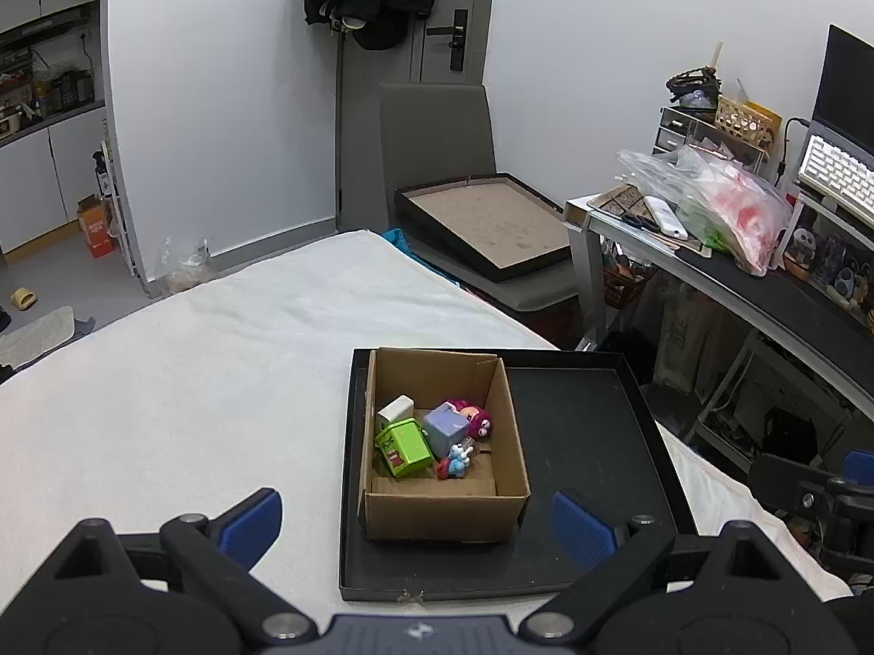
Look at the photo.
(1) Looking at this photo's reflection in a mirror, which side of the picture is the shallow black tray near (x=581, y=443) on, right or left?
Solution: left
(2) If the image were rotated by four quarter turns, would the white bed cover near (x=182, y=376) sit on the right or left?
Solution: left
